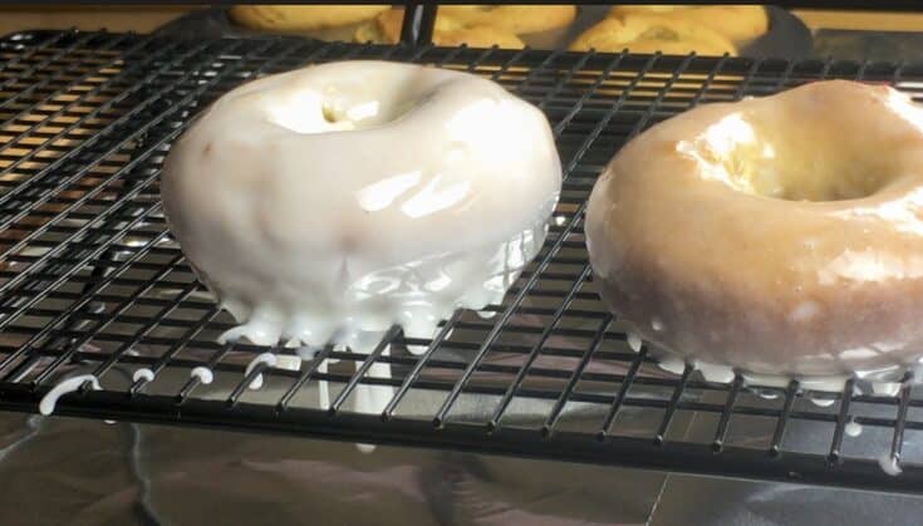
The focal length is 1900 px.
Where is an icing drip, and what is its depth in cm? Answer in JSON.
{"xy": [65, 389], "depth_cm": 36.4}
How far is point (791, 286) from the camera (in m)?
0.363
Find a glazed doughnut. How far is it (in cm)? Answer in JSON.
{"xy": [361, 200], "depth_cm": 39.2}
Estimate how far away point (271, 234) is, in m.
0.394
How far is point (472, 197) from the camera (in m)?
0.404
